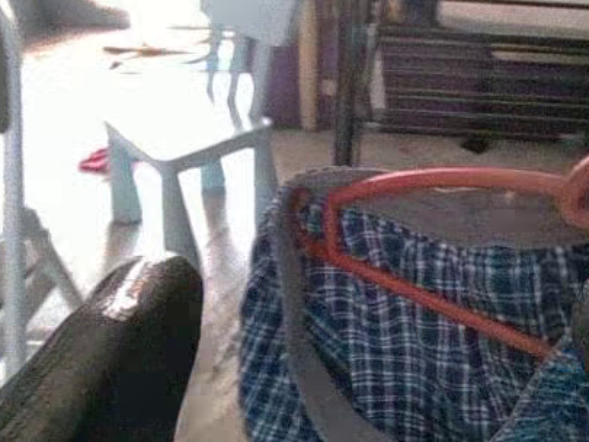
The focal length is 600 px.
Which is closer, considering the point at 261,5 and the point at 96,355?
the point at 96,355

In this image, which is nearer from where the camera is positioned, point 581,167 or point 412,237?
point 581,167

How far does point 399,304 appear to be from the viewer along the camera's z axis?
29.6 cm

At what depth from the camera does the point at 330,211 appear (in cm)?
30.8

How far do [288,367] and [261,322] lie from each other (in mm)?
39

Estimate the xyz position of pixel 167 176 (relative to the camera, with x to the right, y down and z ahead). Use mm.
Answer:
(-216, -75, 1053)

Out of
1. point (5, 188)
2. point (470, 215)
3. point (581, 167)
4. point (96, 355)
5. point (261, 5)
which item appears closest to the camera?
point (96, 355)

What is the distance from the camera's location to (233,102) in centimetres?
116.9

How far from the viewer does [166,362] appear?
0.278 ft

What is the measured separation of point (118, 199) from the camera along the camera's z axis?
1.304 meters

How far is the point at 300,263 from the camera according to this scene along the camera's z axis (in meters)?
0.331

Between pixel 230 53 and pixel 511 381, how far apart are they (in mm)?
997

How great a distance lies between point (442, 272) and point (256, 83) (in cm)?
87.5

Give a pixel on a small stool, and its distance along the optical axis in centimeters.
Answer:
(199,141), 106.5 centimeters

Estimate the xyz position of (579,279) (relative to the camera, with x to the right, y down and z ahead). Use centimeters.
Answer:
(11.1, 2.3, 22.0)

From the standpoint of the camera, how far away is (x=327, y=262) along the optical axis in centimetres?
31.8

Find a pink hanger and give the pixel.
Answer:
[483, 178]

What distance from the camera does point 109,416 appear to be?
6.8 cm

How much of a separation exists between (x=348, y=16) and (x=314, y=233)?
538mm
